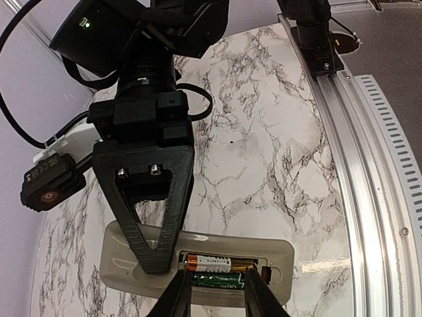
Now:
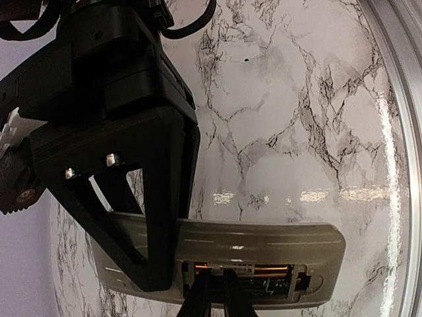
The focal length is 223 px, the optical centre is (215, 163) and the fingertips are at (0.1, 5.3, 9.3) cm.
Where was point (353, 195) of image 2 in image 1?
[305, 233]
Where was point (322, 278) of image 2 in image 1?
[280, 272]
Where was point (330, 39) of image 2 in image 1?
[292, 128]
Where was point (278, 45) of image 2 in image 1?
[255, 132]
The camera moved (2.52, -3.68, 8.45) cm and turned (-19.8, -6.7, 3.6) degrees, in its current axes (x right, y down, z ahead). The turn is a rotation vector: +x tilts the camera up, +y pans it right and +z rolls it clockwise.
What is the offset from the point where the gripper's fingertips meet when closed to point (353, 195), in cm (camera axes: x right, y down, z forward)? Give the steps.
In image 1: (305, 233)
Lens distortion: too large to triangulate
Estimated depth ≈ 16.7 cm
Right of the camera ≈ 12.0 cm
Down from the camera ≈ 2.8 cm
Offset = (right, down, depth) - fingertips = (12.0, 2.8, 16.7) - (0.1, 5.3, 9.3) = (11.9, -2.5, 7.4) cm
Between the fingers? no
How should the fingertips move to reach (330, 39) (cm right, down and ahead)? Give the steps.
In image 1: (292, 128)
Lens distortion: too large to triangulate
Estimated depth ≈ 19.5 cm
Right of the camera ≈ 12.6 cm
Down from the camera ≈ -13.4 cm
Offset = (right, down, depth) - fingertips = (12.6, -13.4, 19.5) - (0.1, 5.3, 9.3) = (12.5, -18.7, 10.2) cm
Between the fingers? no
